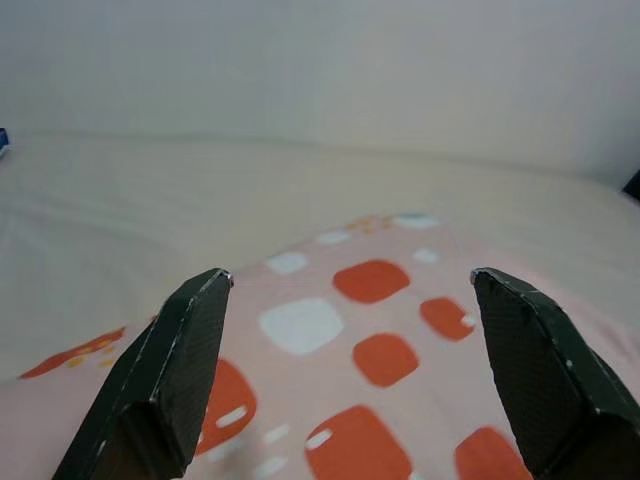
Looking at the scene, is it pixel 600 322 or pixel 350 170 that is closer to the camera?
pixel 600 322

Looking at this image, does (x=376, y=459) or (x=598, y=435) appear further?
(x=376, y=459)

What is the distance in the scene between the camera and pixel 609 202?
1009mm

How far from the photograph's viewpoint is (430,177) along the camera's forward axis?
2.857 ft

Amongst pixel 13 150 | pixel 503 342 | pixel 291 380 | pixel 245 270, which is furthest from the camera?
pixel 13 150

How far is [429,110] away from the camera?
2.808ft

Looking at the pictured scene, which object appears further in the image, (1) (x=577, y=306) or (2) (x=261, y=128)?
(2) (x=261, y=128)

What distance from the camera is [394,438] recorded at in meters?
0.238

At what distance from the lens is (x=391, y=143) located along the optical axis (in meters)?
0.886

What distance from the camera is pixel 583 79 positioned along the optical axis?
0.891 meters

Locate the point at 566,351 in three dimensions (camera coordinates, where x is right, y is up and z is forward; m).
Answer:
(0.043, -0.020, 0.072)

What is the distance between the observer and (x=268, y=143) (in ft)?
2.736

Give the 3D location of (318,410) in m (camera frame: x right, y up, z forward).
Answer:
(-0.004, -0.102, 0.241)

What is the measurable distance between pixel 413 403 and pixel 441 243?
20.7cm

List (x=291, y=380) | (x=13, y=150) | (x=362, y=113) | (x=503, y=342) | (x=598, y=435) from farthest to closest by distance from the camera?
(x=362, y=113)
(x=13, y=150)
(x=291, y=380)
(x=503, y=342)
(x=598, y=435)

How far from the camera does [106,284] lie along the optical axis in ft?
1.590

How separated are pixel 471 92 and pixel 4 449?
0.904m

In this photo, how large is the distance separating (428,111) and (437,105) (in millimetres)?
22

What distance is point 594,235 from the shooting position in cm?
86.1

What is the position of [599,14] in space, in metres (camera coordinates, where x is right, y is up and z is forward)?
(0.557, 0.458, 0.818)

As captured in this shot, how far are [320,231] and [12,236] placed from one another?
1.383 feet

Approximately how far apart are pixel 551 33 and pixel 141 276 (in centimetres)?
89.0
